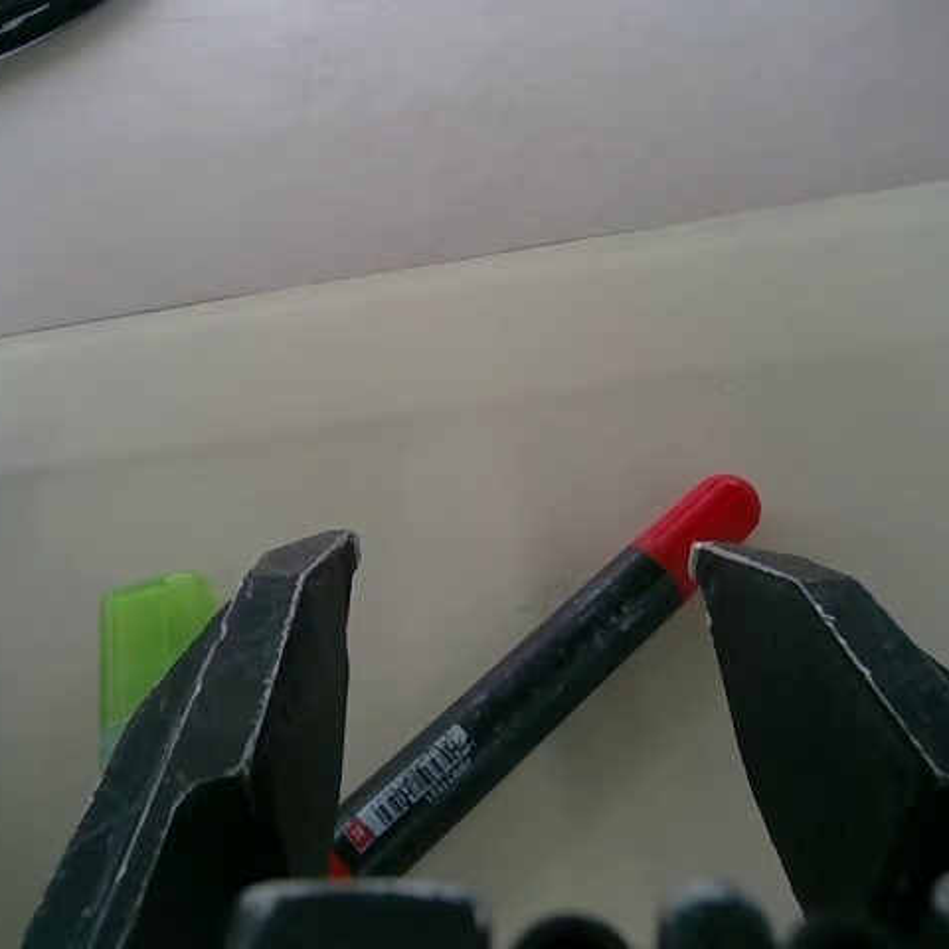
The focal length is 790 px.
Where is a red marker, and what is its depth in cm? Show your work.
Pixel: (536, 696)
Edges: (512, 648), (572, 711)
Size in pixels = sqrt((572 - 512)^2 + (711 - 648)^2) = 87 px
Actual size: about 1.8 cm
Distance from the camera = focal length * actual size / size in pixels = 790 * 1.8 / 87 = 16.3 cm
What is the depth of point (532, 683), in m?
0.160
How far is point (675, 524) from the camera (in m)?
0.172
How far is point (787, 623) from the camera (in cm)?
7.8
